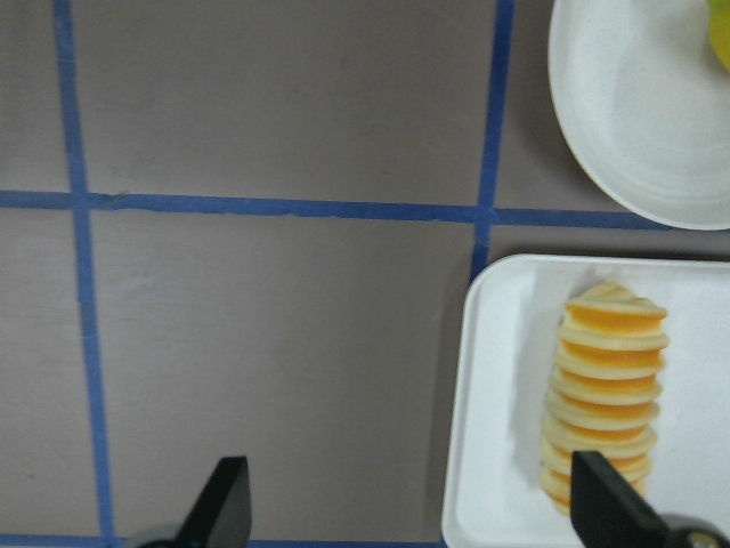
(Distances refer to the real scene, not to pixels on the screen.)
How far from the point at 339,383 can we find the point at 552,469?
143mm

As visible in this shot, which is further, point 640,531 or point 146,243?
point 146,243

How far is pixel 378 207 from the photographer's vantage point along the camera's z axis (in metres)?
0.311

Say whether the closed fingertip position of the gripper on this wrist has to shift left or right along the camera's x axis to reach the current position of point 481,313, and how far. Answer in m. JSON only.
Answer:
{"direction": "right", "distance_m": 0.059}

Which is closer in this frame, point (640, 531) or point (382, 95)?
point (640, 531)

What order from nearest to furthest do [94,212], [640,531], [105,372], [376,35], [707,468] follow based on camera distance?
1. [640,531]
2. [376,35]
3. [94,212]
4. [105,372]
5. [707,468]

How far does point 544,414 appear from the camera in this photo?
33.4 cm

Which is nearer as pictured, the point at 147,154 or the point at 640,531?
the point at 640,531

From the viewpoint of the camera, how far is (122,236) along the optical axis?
1.022ft

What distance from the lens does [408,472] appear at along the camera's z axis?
14.13 inches

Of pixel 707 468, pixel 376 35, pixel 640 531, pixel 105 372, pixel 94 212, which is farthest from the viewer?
pixel 707 468

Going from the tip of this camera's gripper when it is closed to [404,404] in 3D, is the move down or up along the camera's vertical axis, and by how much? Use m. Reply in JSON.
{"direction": "down", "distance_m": 0.026}

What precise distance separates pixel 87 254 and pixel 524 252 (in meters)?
0.261

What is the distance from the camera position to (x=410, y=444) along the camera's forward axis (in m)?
0.353

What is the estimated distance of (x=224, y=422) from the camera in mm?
346

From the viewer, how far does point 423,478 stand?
360 mm

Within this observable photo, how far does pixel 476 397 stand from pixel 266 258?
0.524 ft

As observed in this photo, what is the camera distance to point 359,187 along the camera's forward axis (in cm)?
30.8

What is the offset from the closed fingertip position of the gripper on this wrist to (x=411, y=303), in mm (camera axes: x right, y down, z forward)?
(15, -41, 167)

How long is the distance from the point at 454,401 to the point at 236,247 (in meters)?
0.166

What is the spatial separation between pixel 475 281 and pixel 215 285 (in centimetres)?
15.6

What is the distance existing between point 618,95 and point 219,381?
290mm

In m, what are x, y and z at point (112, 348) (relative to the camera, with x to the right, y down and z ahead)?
(-0.159, 0.046, 0.330)

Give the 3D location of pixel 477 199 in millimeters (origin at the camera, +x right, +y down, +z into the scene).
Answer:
(65, -45, 311)

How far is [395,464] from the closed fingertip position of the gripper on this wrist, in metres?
0.209

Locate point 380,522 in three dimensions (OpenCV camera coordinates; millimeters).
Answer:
(10, 172, 369)

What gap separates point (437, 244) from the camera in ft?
1.042
